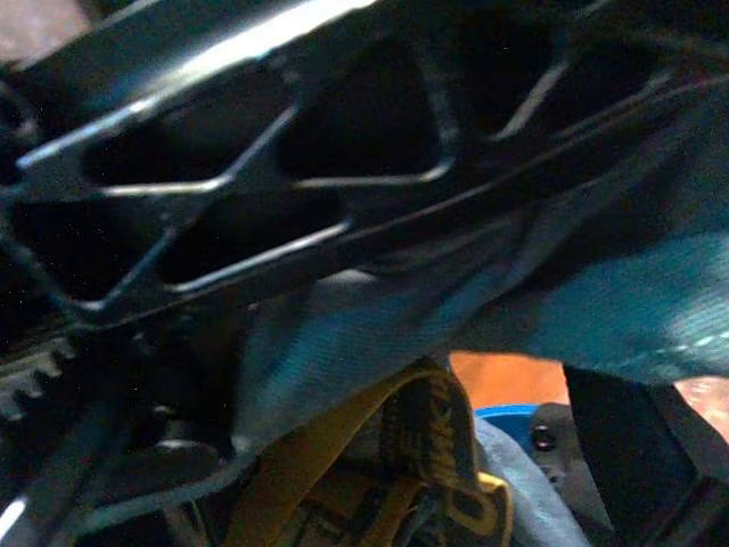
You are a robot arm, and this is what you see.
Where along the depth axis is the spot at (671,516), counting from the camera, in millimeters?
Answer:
About 72 mm.
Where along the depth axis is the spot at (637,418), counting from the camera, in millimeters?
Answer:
About 79 mm.
